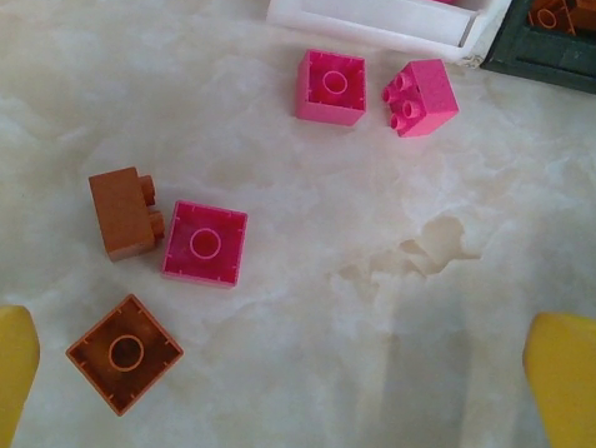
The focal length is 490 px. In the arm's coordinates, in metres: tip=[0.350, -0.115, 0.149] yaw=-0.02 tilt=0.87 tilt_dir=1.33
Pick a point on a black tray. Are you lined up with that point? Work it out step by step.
Black tray: at (585, 70)
Spot straight below the gripper: (199, 347)
Offset right in the image ≈ 0.204 m
Offset up in the image ≈ 0.148 m
Image right, in the arm's axes = (cos(yaw), sin(yaw)) = (cos(-0.02), sin(-0.02)) = (1.000, -0.020)
Image up, in the arm's axes = (-sin(yaw), cos(yaw)) = (0.020, 1.000)
Move = offset right × image right + offset up × image up = 0.204 × (1.000, -0.020) + 0.148 × (0.020, 1.000) = (0.207, 0.144) m
Goal = tip + move = (0.350, -0.115) + (0.207, 0.144) = (0.557, 0.029) m
Distance to move = √(0.207² + 0.144²) = 0.252 m
Lined up (within 0.02 m)? 0.252 ≥ 0.02, so no
